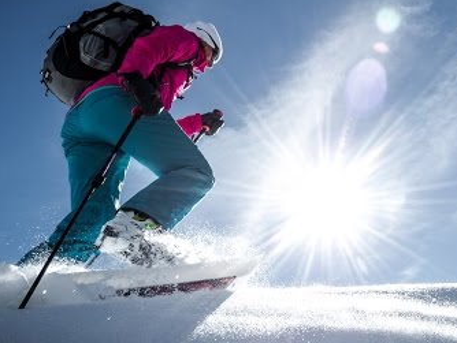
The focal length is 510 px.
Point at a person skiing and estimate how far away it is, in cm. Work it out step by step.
Position in the image: (142, 144)
Edge pixels: (88, 264), (189, 23)
Apparent size = √((189 − 88)² + (264 − 23)²) = 261 px
Real size ≈ 117.9 cm
Depth = focal length × real size ÷ apparent size = 510 × 117.9 ÷ 261 = 230.4 cm
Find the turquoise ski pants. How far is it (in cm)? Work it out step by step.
Position in the image: (138, 145)
Edge pixels: (18, 263), (177, 123)
Apparent size = √((177 − 18)² + (263 − 123)²) = 212 px
Real size ≈ 94.9 cm
Depth = focal length × real size ÷ apparent size = 510 × 94.9 ÷ 212 = 228.3 cm
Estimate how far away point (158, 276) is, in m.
1.829
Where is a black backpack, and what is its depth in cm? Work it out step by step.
Position in the image: (92, 48)
Edge pixels: (45, 86), (140, 10)
Apparent size = √((140 − 45)² + (86 − 10)²) = 122 px
Real size ≈ 58.9 cm
Depth = focal length × real size ÷ apparent size = 510 × 58.9 ÷ 122 = 246.2 cm
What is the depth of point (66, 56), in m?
2.466
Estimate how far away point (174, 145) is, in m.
2.222
